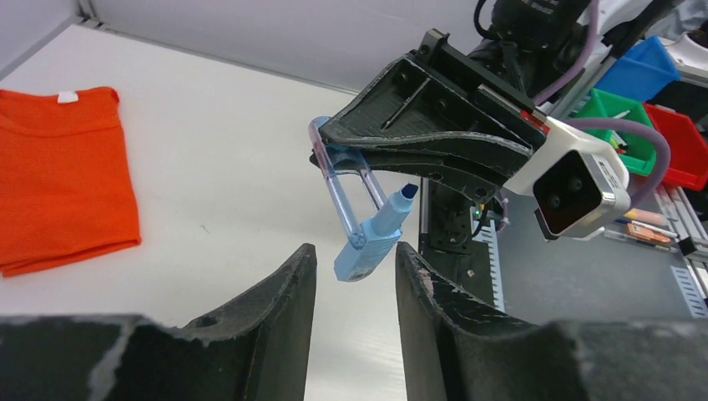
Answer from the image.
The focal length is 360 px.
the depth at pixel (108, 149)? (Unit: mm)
I'd say 518 millimetres.

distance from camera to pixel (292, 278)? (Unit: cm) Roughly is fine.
Its depth is about 10 centimetres.

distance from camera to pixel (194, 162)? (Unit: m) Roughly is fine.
That's 0.56 metres.

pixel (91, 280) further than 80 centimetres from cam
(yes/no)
No.

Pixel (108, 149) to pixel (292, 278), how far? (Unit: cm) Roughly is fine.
Close to 55 centimetres.

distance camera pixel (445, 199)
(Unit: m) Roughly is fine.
Approximately 0.58 metres.

